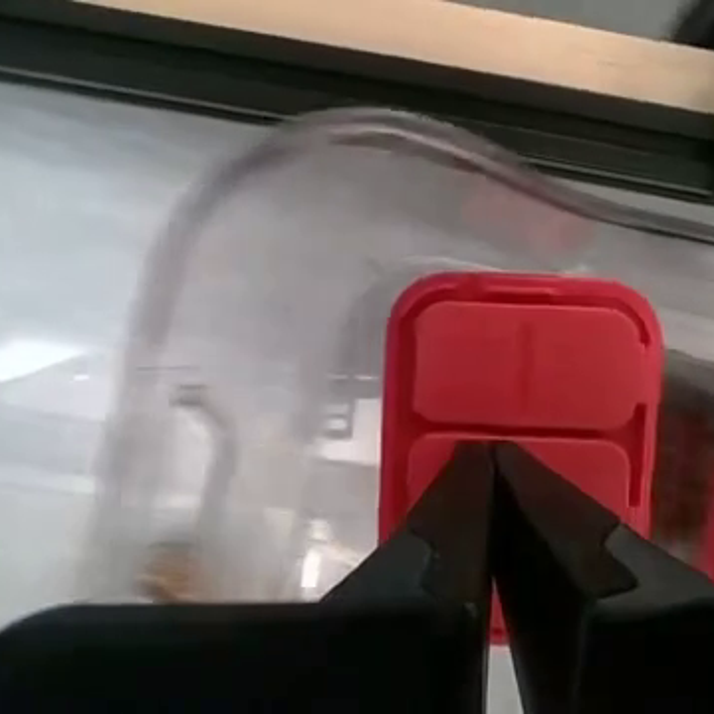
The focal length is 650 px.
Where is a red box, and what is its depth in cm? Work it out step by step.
Position in the image: (522, 399)
Endpoints: (381, 404), (657, 413)
Span in pixels = sqrt((657 - 381)^2 + (413 - 404)^2) = 276 px
Real span: about 4.9 cm
Depth = focal length * real span / span in pixels = 650 * 4.9 / 276 = 11.5 cm
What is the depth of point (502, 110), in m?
0.178
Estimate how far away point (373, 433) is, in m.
0.192
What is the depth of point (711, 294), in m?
0.188
